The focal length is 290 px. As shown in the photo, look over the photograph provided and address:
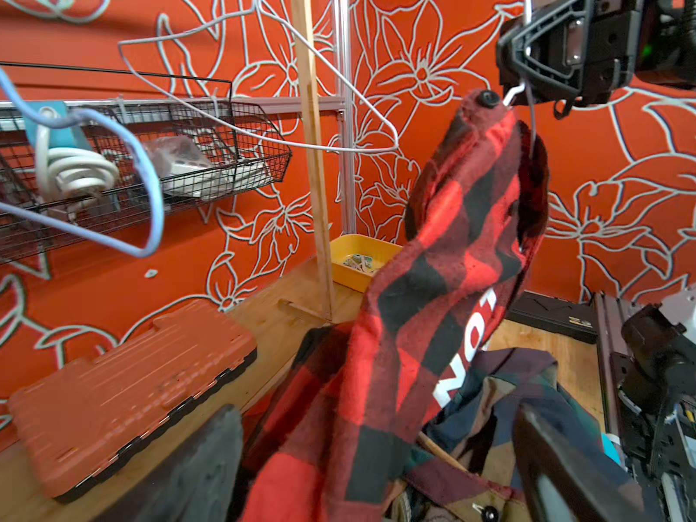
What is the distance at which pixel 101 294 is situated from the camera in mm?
526

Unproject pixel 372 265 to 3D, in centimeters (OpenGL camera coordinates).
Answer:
(7.2, -1.1, -81.3)

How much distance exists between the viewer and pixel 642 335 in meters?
0.369

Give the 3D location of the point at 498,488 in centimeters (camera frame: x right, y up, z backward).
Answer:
(11.8, -16.6, -22.1)

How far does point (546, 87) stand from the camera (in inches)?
8.11

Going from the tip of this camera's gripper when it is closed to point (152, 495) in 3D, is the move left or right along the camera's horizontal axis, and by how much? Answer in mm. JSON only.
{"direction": "left", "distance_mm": 50}

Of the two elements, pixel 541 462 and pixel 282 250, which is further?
pixel 282 250

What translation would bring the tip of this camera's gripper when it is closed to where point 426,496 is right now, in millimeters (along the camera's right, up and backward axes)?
(56, -138, -150)

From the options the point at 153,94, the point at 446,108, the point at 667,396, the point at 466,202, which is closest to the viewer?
the point at 466,202

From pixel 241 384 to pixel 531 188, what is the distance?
0.504 metres

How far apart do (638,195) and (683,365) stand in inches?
14.54

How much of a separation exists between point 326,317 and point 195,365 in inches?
9.18

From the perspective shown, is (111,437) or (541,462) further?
(111,437)

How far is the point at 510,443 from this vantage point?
87mm

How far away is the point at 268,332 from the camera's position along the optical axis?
2.035ft

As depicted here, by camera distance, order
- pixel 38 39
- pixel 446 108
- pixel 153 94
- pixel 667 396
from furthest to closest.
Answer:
pixel 446 108 > pixel 153 94 > pixel 38 39 > pixel 667 396

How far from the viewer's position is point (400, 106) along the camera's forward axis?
30.63 inches

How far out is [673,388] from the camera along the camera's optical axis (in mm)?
354

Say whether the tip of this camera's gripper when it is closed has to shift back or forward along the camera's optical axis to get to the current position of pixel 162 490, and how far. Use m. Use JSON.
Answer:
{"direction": "back", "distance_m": 0.029}

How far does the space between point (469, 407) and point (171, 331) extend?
0.503 metres

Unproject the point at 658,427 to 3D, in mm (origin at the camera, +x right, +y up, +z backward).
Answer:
(439, -221, -372)

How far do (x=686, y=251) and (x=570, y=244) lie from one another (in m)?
0.205

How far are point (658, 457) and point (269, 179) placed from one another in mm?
712

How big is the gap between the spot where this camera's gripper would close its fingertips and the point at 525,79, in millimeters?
236

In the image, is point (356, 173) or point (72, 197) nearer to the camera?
point (72, 197)

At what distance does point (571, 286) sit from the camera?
27.04 inches

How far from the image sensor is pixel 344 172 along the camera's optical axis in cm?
94.3
